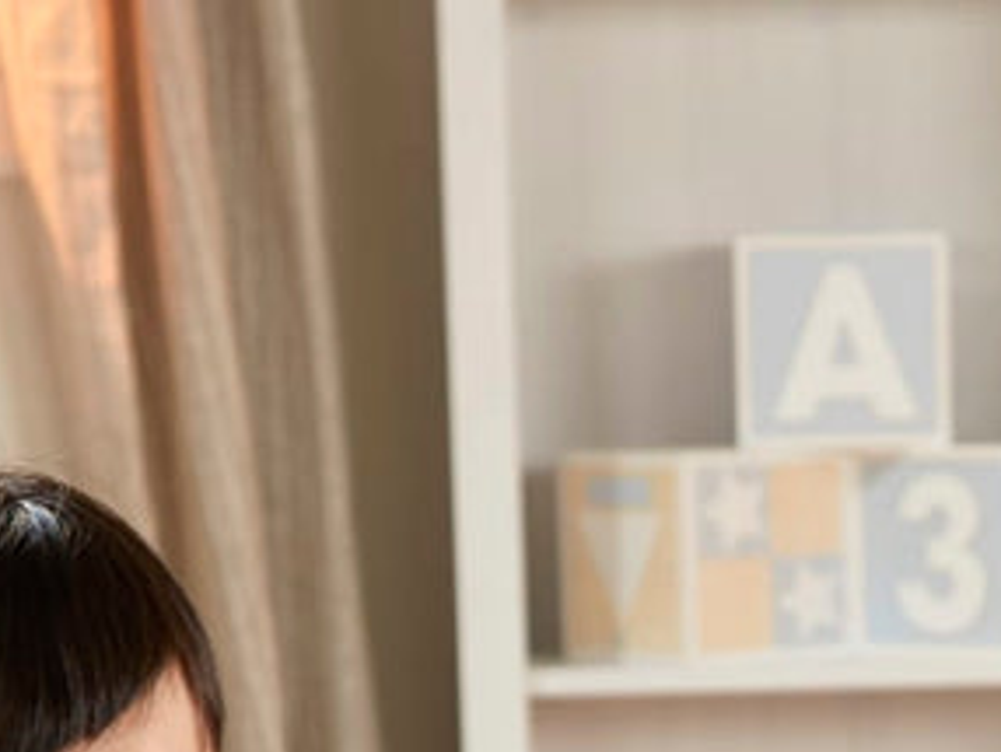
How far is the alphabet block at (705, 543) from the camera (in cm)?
728.5
